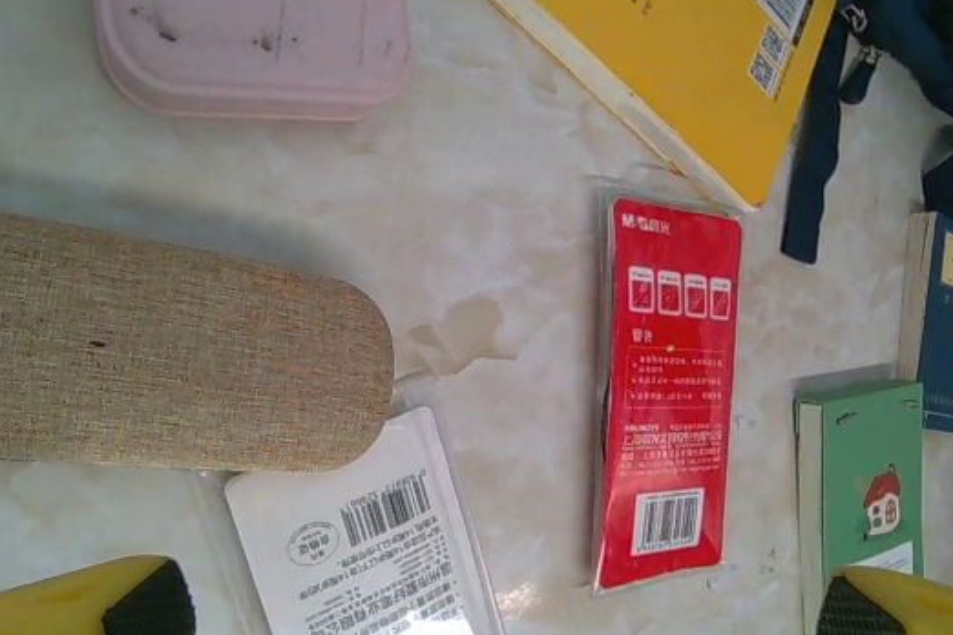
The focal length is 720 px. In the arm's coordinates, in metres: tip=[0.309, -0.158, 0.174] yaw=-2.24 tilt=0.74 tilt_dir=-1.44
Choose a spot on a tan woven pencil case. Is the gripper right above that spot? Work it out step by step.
Tan woven pencil case: pixel (146, 340)
Going straight down, the gripper lands at: (255, 475)
Gap right in the image ≈ -0.031 m
Gap up in the image ≈ 0.037 m
Image right, in the arm's axes = (cos(yaw), sin(yaw)) = (cos(-2.24), sin(-2.24)) = (-0.620, -0.784)
Image up, in the arm's axes = (-sin(yaw), cos(yaw)) = (0.784, -0.620)
Move = gap right × image right + gap up × image up = -0.031 × (-0.620, -0.784) + 0.037 × (0.784, -0.620) = (0.048, 0.001) m
Target = tip + move = (0.309, -0.158) + (0.048, 0.001) = (0.357, -0.157) m
Length of the move = √(0.048² + 0.001²) = 0.048 m
Lined up (within 0.02 m)? 0.048 ≥ 0.02, so no
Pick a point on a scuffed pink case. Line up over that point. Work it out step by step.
Scuffed pink case: pixel (245, 2)
Going straight down, the gripper lands at: (255, 475)
Gap right in the image ≈ -0.007 m
Gap up in the image ≈ 0.135 m
Image right, in the arm's axes = (cos(yaw), sin(yaw)) = (cos(-2.24), sin(-2.24)) = (-0.620, -0.784)
Image up, in the arm's axes = (-sin(yaw), cos(yaw)) = (0.784, -0.620)
Move = gap right × image right + gap up × image up = -0.007 × (-0.620, -0.784) + 0.135 × (0.784, -0.620) = (0.110, -0.078) m
Target = tip + move = (0.309, -0.158) + (0.110, -0.078) = (0.419, -0.236) m
Length of the move = √(0.110² + (-0.078)²) = 0.135 m
Lined up before moving (within 0.02 m)? 0.135 ≥ 0.02, so no
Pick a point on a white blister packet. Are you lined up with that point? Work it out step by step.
White blister packet: pixel (373, 606)
Going straight down, the gripper lands at: (255, 475)
Gap right in the image ≈ 0.046 m
Gap up in the image ≈ -0.050 m
Image right, in the arm's axes = (cos(yaw), sin(yaw)) = (cos(-2.24), sin(-2.24)) = (-0.620, -0.784)
Image up, in the arm's axes = (-sin(yaw), cos(yaw)) = (0.784, -0.620)
Move = gap right × image right + gap up × image up = 0.046 × (-0.620, -0.784) + (-0.050) × (0.784, -0.620) = (-0.068, -0.005) m
Target = tip + move = (0.309, -0.158) + (-0.068, -0.005) = (0.241, -0.163) m
Length of the move = √((-0.068)² + (-0.005)²) = 0.068 m
Lined up (within 0.02 m)? 0.068 ≥ 0.02, so no
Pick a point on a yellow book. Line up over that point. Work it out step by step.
Yellow book: pixel (638, 2)
Going straight down, the gripper lands at: (255, 475)
Gap right in the image ≈ 0.151 m
Gap up in the image ≈ 0.183 m
Image right, in the arm's axes = (cos(yaw), sin(yaw)) = (cos(-2.24), sin(-2.24)) = (-0.620, -0.784)
Image up, in the arm's axes = (-sin(yaw), cos(yaw)) = (0.784, -0.620)
Move = gap right × image right + gap up × image up = 0.151 × (-0.620, -0.784) + 0.183 × (0.784, -0.620) = (0.050, -0.232) m
Target = tip + move = (0.309, -0.158) + (0.050, -0.232) = (0.359, -0.390) m
Length of the move = √(0.050² + (-0.232)²) = 0.237 m
Lined up before moving (within 0.02 m)? 0.237 ≥ 0.02, so no
